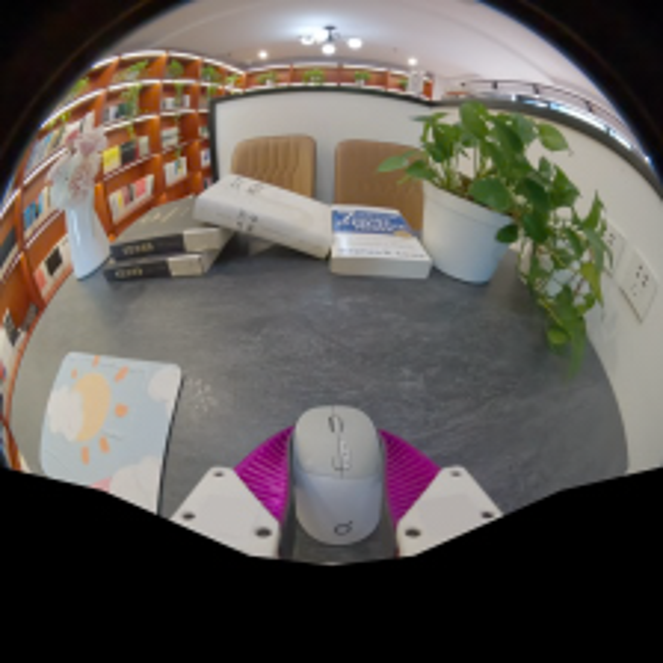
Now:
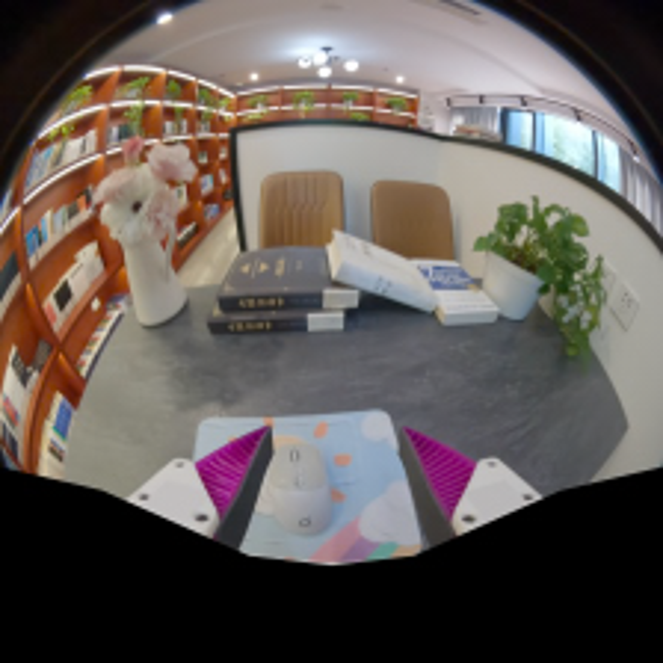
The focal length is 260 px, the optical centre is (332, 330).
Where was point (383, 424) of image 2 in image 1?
[171, 382]
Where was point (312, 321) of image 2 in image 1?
[173, 265]
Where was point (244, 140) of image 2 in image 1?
[222, 110]
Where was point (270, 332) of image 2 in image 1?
[142, 278]
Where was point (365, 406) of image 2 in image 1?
[168, 358]
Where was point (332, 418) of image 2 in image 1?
[134, 365]
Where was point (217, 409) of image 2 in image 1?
[78, 345]
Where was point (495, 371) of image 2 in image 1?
[391, 344]
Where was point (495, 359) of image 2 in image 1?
[400, 327]
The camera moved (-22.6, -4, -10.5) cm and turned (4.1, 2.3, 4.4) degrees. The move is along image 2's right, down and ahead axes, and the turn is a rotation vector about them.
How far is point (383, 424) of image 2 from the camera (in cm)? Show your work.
Match in image 1: (171, 382)
Lens distortion: too large to triangulate
Depth by eye ≈ 30.9 cm
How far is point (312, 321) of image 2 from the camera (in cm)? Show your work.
Match in image 1: (173, 265)
Lens distortion: too large to triangulate
Depth by eye ≈ 42.9 cm
